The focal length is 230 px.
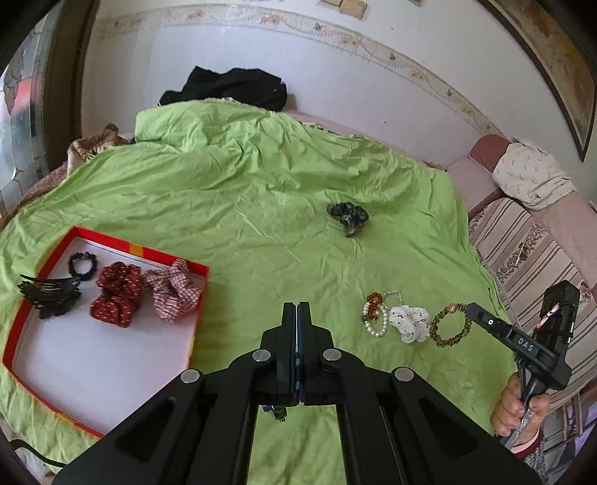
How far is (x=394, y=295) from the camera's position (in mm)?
441

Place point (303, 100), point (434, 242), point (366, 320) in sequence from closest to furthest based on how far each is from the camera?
1. point (366, 320)
2. point (434, 242)
3. point (303, 100)

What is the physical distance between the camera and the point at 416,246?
1.955 feet

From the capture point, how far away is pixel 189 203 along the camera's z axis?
0.439m

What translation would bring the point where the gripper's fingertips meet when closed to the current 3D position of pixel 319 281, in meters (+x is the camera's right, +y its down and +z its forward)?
(0.040, 0.022, 0.275)

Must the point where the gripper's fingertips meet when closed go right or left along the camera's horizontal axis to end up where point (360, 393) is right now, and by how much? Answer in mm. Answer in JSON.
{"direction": "right", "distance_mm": 20}

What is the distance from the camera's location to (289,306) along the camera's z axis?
117mm

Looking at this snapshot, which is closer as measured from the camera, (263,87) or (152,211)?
(152,211)

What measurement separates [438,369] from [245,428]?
42.5 cm

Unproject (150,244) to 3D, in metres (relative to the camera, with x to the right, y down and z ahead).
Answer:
(-0.247, -0.008, 0.331)

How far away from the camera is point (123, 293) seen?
0.224 metres

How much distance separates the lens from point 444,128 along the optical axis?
0.763m

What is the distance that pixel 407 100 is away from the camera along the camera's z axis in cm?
70.6

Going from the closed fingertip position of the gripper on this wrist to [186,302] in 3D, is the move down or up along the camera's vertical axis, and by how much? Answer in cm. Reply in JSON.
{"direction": "down", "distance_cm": 3.2}

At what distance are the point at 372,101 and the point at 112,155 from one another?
0.899 m

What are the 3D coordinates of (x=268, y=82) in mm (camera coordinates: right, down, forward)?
(-94, -558, 616)

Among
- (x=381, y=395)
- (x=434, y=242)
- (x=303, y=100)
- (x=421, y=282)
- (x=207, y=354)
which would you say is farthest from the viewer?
(x=303, y=100)

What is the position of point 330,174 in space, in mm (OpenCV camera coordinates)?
(87, -197, 578)

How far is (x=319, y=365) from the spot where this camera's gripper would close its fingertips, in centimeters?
5.3

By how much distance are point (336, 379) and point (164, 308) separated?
242mm

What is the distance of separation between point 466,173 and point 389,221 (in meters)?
0.567

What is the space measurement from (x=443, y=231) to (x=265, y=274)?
55.9 cm

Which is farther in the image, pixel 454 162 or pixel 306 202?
pixel 454 162

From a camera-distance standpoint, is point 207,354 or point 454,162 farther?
point 454,162

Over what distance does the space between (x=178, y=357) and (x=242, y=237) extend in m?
0.253

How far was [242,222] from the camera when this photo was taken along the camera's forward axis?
0.452m

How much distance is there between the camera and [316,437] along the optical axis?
0.668 ft
